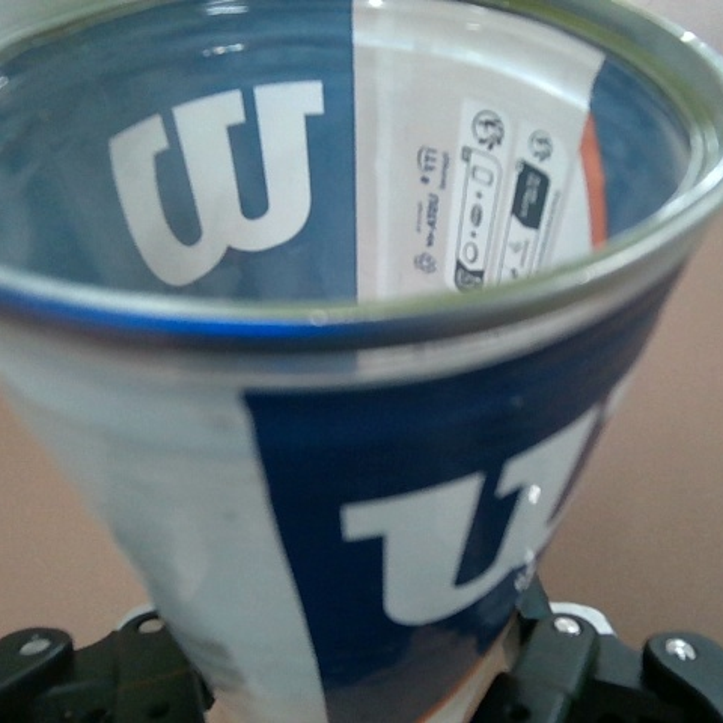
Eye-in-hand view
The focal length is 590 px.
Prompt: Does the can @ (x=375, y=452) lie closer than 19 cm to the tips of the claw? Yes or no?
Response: yes

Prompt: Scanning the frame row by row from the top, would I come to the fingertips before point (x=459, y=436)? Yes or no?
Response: no

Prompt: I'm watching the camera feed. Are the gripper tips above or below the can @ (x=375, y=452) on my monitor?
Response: below

